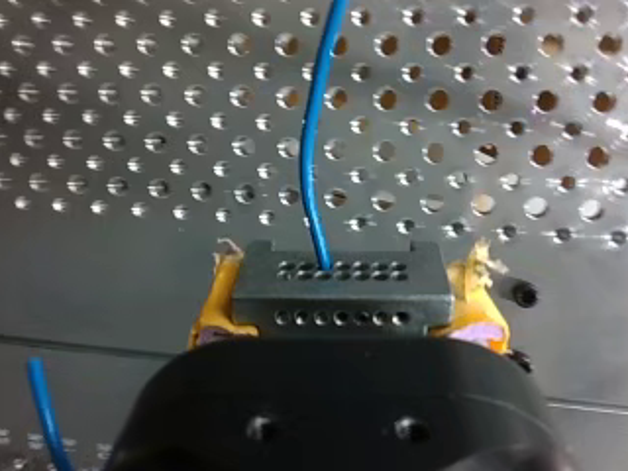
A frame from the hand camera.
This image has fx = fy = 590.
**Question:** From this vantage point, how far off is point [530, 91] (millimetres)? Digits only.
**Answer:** 221

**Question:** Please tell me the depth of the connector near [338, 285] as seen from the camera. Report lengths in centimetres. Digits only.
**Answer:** 11.6

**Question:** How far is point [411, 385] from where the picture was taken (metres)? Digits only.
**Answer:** 0.079

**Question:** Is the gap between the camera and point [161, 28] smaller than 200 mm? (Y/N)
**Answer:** N

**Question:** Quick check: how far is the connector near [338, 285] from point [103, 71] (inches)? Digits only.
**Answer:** 7.6

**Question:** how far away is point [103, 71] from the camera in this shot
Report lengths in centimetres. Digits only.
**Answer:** 26.3

